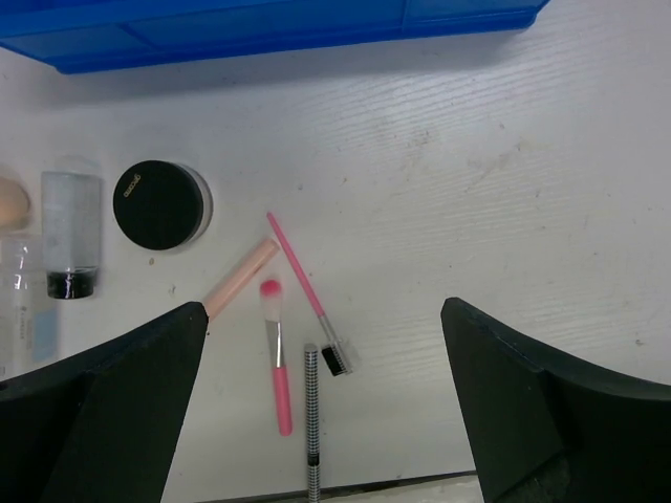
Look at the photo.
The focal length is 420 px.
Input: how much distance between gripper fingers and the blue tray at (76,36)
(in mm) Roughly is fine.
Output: 223 millimetres
